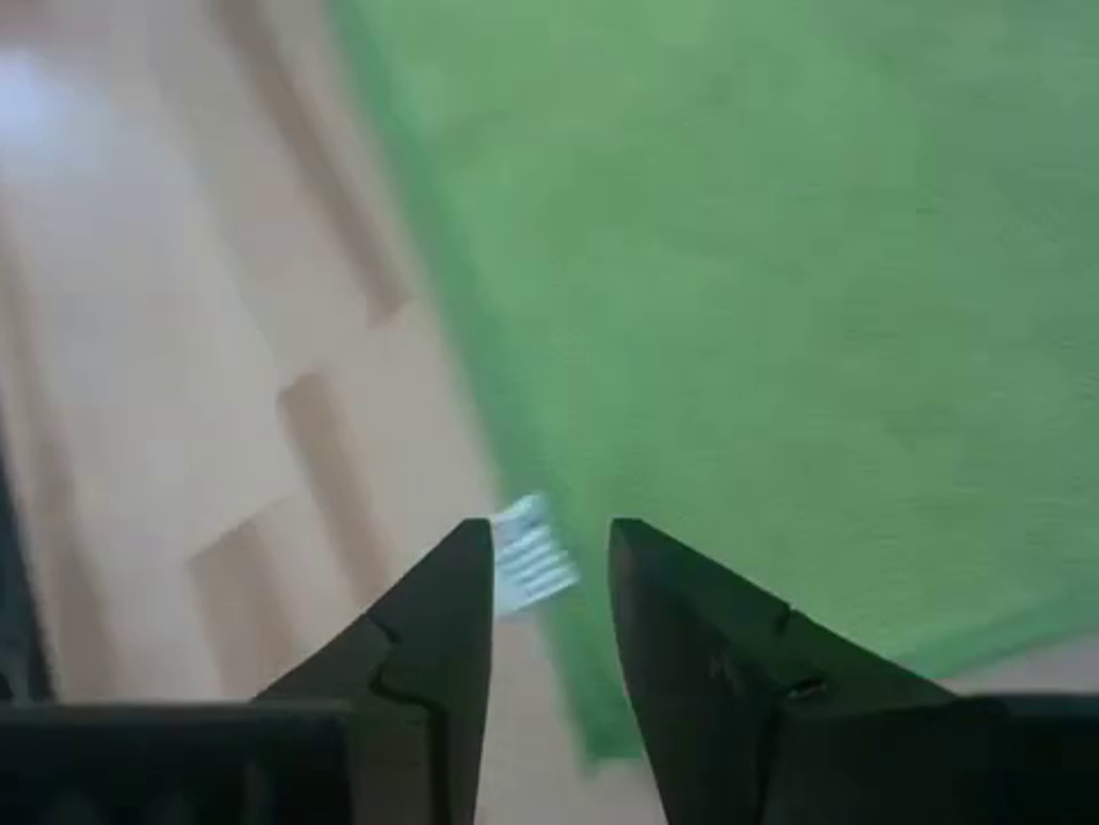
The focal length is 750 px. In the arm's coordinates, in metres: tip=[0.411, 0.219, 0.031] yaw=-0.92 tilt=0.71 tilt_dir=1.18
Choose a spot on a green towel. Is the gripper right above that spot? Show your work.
Green towel: at (813, 221)
Spot straight below the gripper: (624, 557)
Offset right in the picture: about 0.043 m
Offset up in the picture: about 0.068 m
Picture right, in the arm's axes = (cos(yaw), sin(yaw)) = (cos(-0.92), sin(-0.92)) = (0.606, -0.796)
Picture up, in the arm's axes = (-sin(yaw), cos(yaw)) = (0.796, 0.606)
Move = offset right * picture right + offset up * picture up = 0.043 * (0.606, -0.796) + 0.068 * (0.796, 0.606) = (0.080, 0.007) m
Goal = tip + move = (0.411, 0.219) + (0.080, 0.007) = (0.491, 0.226) m
Length of the move = sqrt(0.080^2 + 0.007^2) = 0.080 m
Lined up (within 0.02 m)? 0.080 >= 0.02, so no
